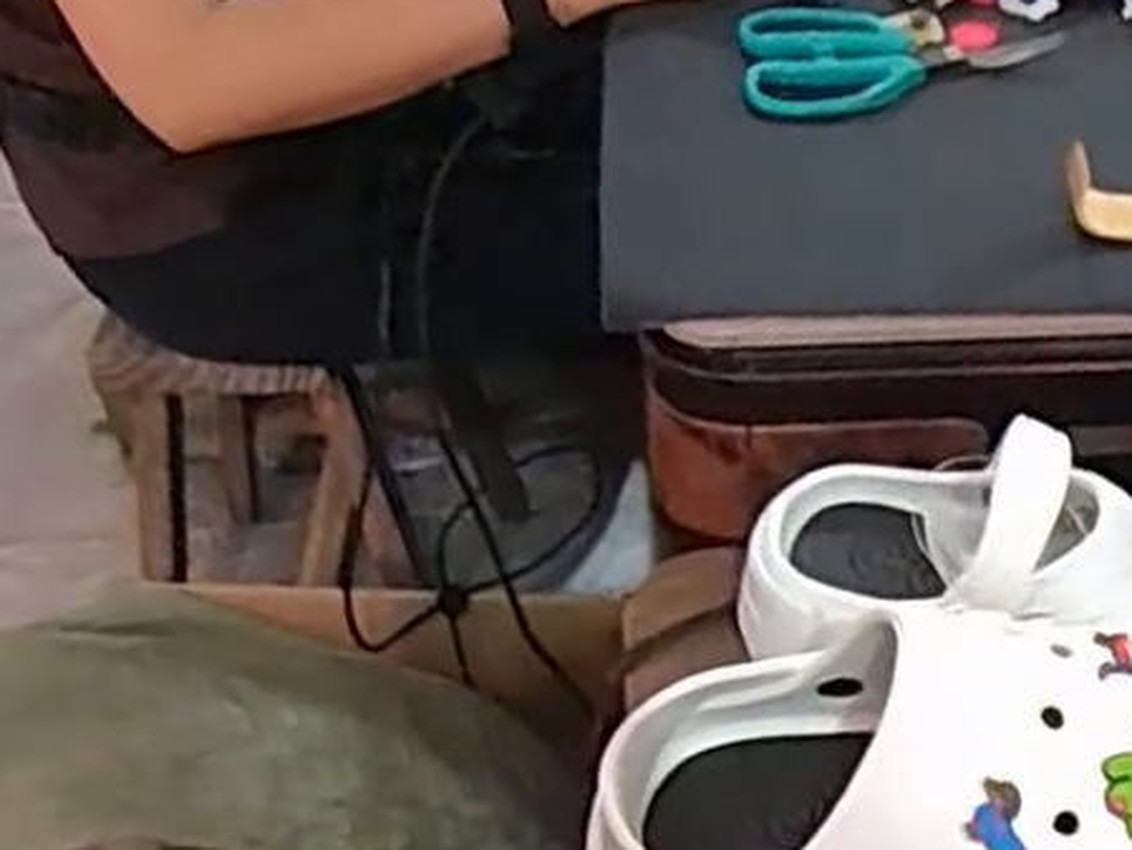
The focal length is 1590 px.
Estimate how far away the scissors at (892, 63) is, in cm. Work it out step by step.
Opposite edges: (736, 46), (1059, 46)
Actual size parallel to the image plane: about 15.4 cm
Size in pixels = 1059 - 736 = 323 px
Distance = focal length * actual size / size in pixels = 1590 * 15.4 / 323 = 75.8 cm
